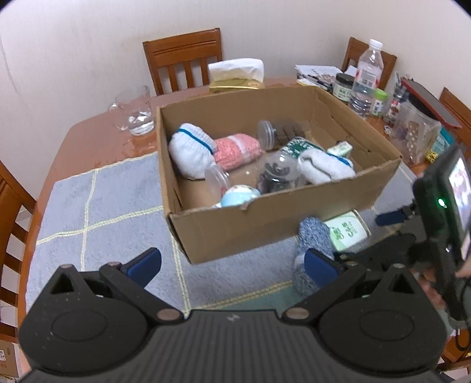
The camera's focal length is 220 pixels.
Should the robot plan a wider path for the pink roll than for the cardboard box at (206,234)?
Answer: no
If a sorter got both items wrong, which would it have put in the 'large' bin: the pink roll or the cardboard box at (206,234)?
Answer: the pink roll
